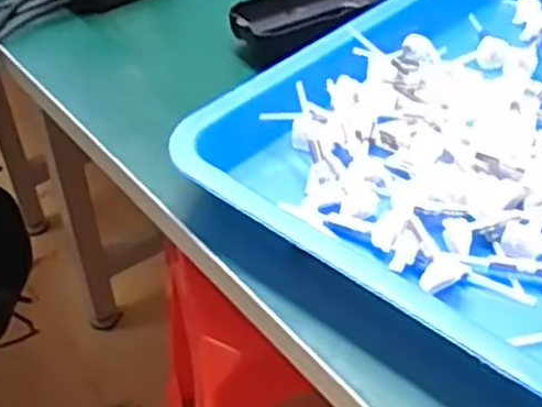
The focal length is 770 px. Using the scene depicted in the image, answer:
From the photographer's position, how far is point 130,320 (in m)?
1.35

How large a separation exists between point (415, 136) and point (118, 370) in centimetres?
97.0

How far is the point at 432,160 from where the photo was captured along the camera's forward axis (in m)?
0.41

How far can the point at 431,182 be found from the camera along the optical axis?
1.309 feet

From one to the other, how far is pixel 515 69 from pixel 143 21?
262 mm

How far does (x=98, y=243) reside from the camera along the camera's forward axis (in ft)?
4.12

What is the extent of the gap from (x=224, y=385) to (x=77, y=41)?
0.33 meters

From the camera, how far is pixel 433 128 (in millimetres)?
419

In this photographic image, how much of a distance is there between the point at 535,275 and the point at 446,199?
0.06 metres

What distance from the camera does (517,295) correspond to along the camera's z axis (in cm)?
35.7

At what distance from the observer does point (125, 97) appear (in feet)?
1.62

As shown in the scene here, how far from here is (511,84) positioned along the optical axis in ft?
1.52

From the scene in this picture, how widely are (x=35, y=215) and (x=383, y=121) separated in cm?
123.1

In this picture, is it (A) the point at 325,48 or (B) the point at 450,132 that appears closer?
(B) the point at 450,132

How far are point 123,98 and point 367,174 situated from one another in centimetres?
17.4

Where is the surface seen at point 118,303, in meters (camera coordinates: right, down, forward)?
(-0.266, 0.174, 1.326)

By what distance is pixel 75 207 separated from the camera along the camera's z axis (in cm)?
121.4

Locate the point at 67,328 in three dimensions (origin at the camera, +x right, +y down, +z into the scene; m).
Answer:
(-0.358, 0.220, 1.334)

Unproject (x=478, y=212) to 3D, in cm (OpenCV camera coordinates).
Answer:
(9.9, 0.5, 37.8)
